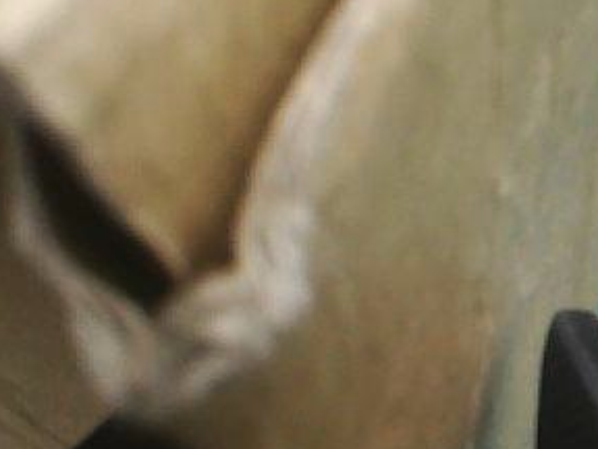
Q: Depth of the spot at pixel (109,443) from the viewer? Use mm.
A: 91 millimeters
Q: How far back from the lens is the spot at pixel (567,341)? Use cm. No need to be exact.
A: 11 centimeters
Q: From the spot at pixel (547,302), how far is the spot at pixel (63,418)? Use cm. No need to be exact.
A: 13 centimeters
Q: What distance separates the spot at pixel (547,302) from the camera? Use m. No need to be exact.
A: 0.15 meters
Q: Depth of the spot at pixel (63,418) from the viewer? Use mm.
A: 239 millimeters
